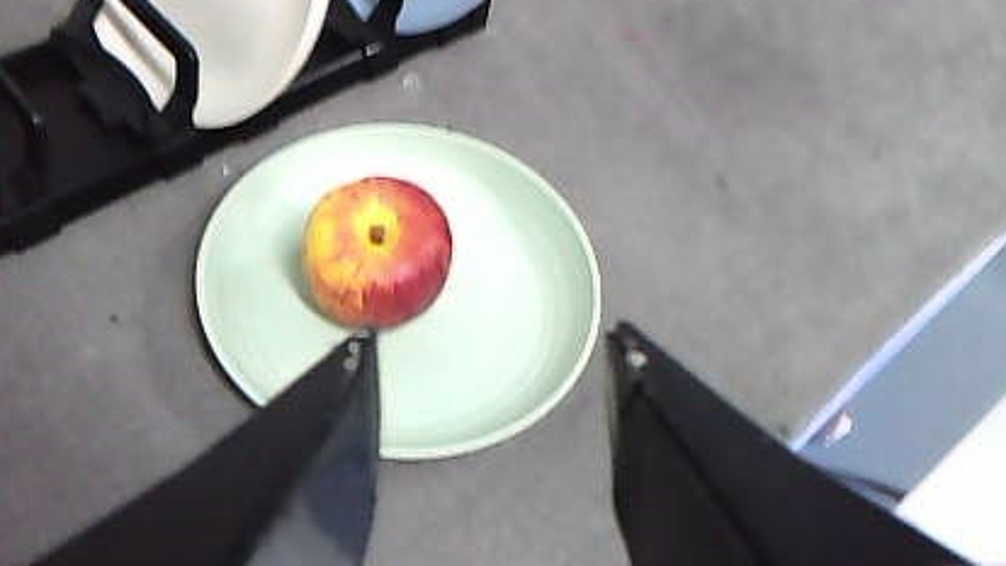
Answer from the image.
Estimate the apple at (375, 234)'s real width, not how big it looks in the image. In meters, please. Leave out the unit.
0.069

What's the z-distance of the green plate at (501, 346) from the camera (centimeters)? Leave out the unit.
55.1

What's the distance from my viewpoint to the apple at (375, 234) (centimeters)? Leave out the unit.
51.3

